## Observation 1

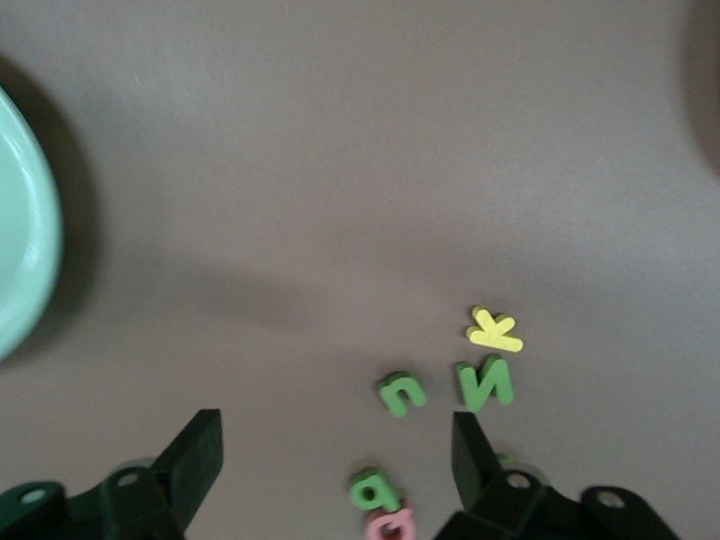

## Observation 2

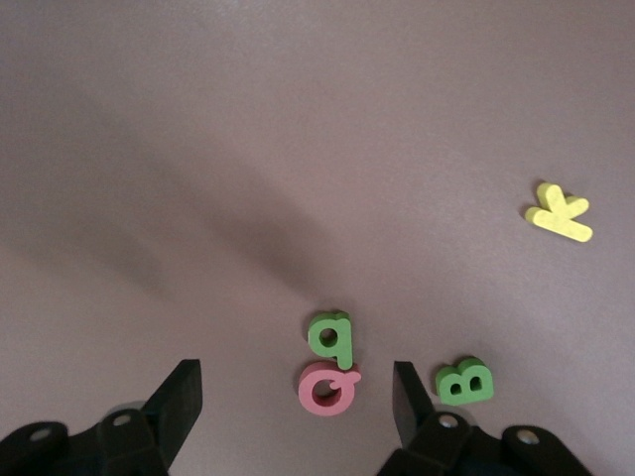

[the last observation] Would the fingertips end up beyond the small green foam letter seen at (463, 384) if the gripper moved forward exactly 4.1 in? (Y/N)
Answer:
Y
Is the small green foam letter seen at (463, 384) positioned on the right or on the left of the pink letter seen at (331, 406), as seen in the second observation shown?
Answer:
right
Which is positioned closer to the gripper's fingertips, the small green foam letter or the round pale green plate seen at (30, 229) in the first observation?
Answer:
the small green foam letter
